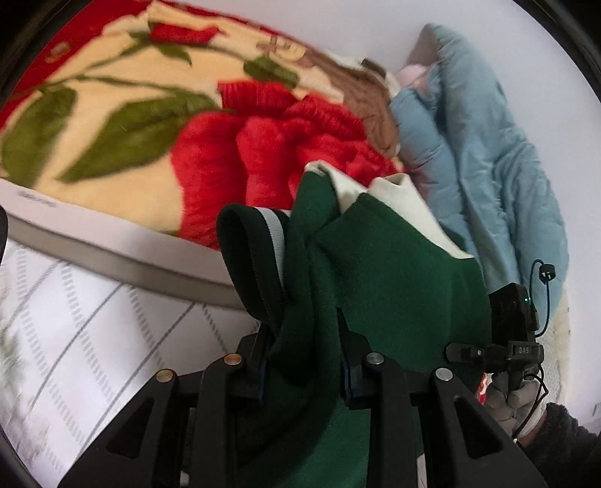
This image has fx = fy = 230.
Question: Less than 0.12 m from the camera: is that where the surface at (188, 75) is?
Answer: no

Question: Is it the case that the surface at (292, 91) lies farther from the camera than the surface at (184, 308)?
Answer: yes

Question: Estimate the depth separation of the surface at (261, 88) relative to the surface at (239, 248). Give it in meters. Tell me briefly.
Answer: Around 0.183 m deeper.

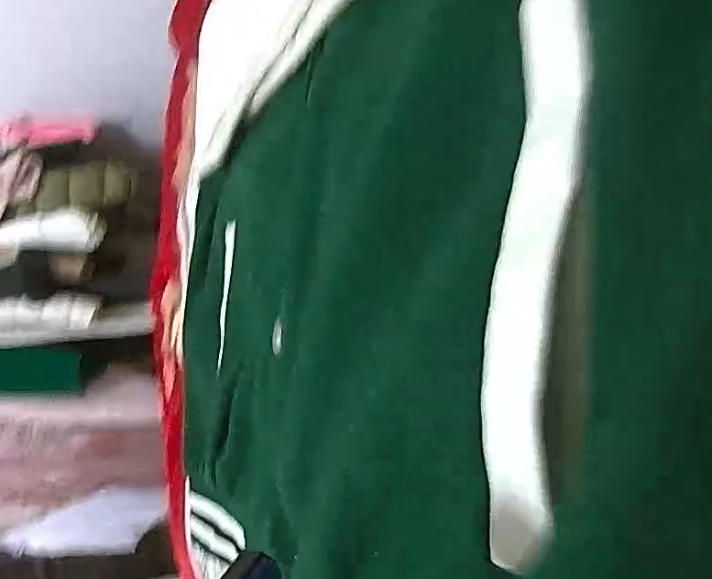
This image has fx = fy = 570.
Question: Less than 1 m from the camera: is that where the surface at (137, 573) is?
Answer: no

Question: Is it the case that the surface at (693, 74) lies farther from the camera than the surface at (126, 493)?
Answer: no

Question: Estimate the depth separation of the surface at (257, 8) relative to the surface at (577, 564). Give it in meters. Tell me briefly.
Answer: Around 0.276 m deeper.

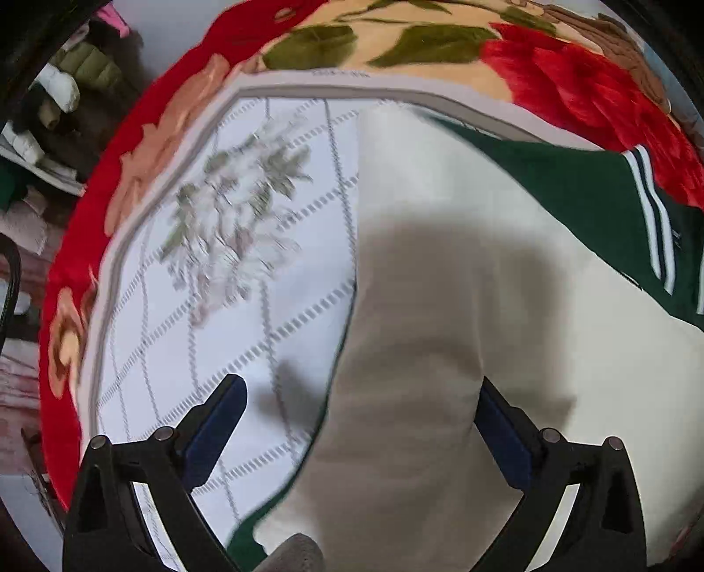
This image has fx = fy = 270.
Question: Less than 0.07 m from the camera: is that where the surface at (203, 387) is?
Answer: no

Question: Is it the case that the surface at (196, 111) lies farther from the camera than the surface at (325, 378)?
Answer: yes

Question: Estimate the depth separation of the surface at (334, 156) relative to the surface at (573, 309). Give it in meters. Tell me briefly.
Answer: Around 0.059 m deeper.

